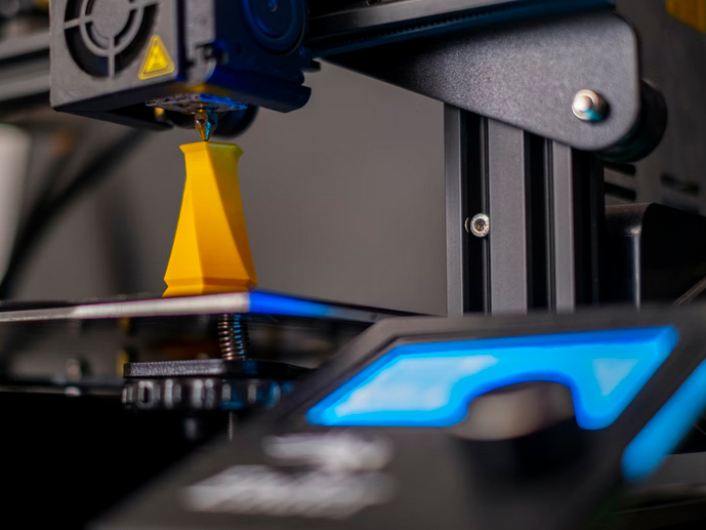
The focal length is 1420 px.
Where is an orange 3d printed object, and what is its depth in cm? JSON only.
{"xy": [211, 226], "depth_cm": 40.9}
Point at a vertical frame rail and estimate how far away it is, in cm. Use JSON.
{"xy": [521, 220], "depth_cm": 40.5}
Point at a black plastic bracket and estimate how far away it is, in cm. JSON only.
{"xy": [525, 75], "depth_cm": 40.0}
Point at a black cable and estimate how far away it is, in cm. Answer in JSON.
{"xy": [59, 206], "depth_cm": 69.2}
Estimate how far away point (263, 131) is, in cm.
61.3
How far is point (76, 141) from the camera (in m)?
0.689
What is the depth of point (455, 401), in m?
0.297
